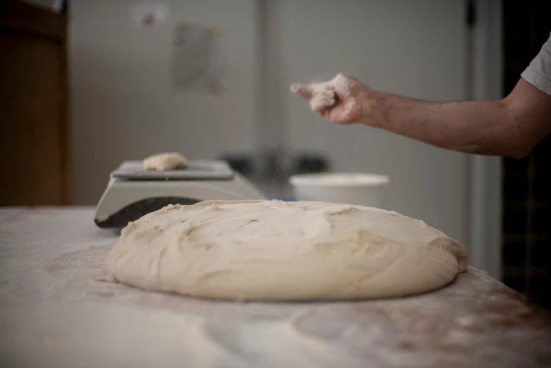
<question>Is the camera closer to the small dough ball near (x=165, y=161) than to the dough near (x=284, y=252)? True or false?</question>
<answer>false</answer>
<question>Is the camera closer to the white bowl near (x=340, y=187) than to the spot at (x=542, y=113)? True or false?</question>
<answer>false</answer>
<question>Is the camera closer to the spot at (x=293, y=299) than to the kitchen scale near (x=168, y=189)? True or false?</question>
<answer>true</answer>
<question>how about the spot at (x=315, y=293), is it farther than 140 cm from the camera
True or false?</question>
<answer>false</answer>
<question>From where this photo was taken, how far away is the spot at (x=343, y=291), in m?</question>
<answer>Roughly 1.069 m from the viewpoint.</answer>
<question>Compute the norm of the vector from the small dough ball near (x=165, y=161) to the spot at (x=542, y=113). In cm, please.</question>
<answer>Roughly 76.2 cm in a straight line.</answer>
